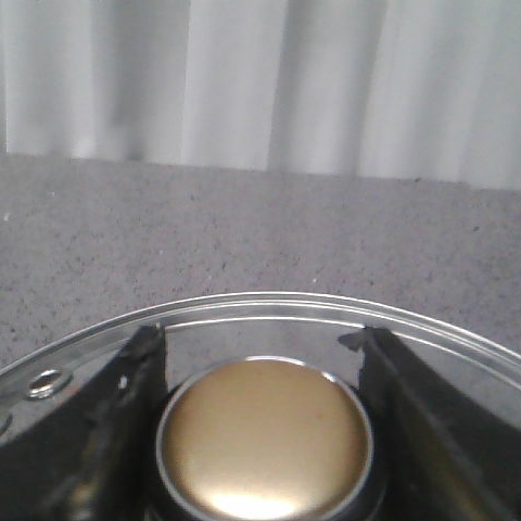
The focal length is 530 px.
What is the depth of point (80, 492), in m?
0.072
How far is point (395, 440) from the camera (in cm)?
9.0
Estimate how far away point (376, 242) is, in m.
0.434
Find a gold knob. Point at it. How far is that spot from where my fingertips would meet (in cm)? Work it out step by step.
Where the fingertips would meet: at (261, 391), depth ~ 11.6 cm
Gold knob: at (263, 440), depth ~ 9.3 cm
Forward = object depth - fingertip depth = 9.3 - 11.6 = -2.3 cm
Right of the fingertips ~ 0.0 cm
Down from the fingertips ~ 0.2 cm
Straight-line distance = sqrt(forward**2 + right**2 + down**2) = sqrt((-2.3)**2 + 0.0**2 + 0.2**2) = 2.3 cm
